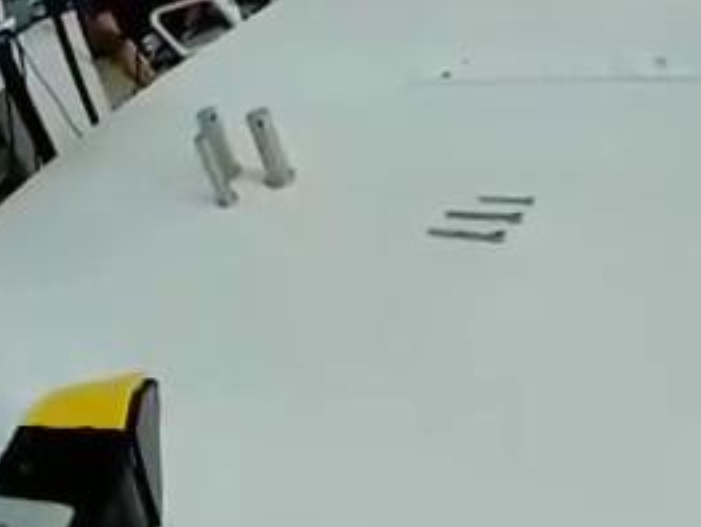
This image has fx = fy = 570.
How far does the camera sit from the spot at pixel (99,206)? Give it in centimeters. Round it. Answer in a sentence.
The estimated depth of the spot at pixel (99,206) from the camera is 53 cm.
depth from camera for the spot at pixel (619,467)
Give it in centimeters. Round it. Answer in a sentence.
The distance from the camera to the spot at pixel (619,467) is 21 cm.
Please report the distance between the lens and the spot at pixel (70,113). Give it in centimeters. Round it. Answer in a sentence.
The spot at pixel (70,113) has a depth from the camera of 201 cm.
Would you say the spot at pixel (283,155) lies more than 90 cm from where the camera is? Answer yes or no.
No
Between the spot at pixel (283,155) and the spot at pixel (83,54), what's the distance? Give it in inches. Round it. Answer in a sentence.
The distance from the spot at pixel (283,155) to the spot at pixel (83,54) is 81 in.
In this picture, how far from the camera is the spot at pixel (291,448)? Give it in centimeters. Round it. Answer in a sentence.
The spot at pixel (291,448) appears at a camera distance of 27 cm.
